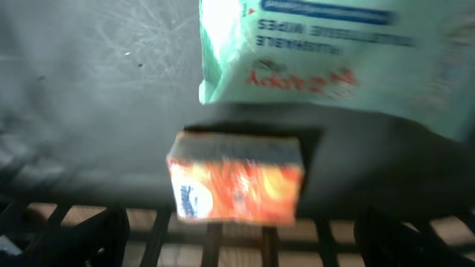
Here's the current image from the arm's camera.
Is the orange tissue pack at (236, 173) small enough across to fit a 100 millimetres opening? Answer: Yep
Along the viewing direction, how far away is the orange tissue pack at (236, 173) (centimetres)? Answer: 12.9
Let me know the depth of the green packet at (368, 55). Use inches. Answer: 3.7
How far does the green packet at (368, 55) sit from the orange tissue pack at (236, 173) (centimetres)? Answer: 8.1
